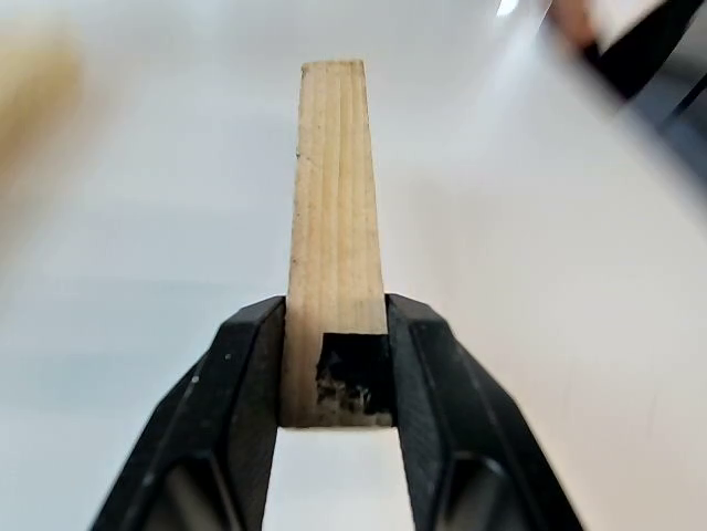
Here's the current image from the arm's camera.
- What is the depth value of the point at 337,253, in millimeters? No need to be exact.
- 101 mm
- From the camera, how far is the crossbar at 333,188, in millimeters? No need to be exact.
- 112 mm
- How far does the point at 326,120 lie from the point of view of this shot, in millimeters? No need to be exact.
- 127 mm
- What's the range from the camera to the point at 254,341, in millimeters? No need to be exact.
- 68 mm
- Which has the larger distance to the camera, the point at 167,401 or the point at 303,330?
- the point at 303,330
